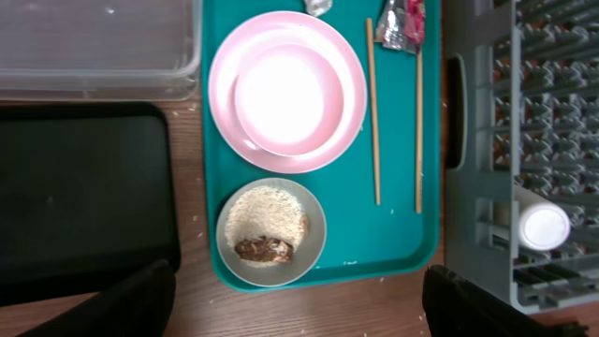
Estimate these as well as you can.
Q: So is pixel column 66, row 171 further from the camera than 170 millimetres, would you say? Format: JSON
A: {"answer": true}
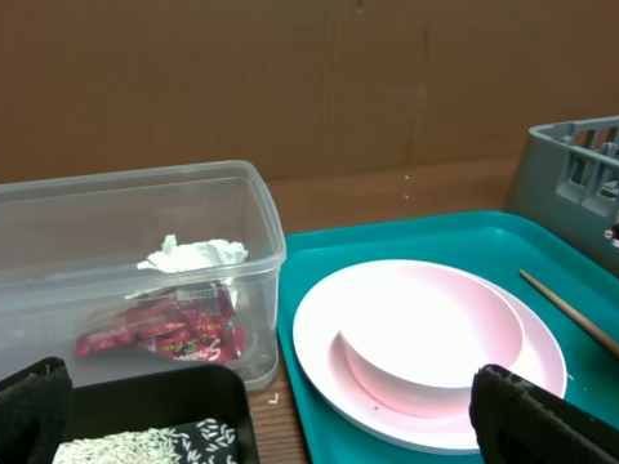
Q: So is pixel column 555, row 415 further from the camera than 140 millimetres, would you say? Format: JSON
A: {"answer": false}
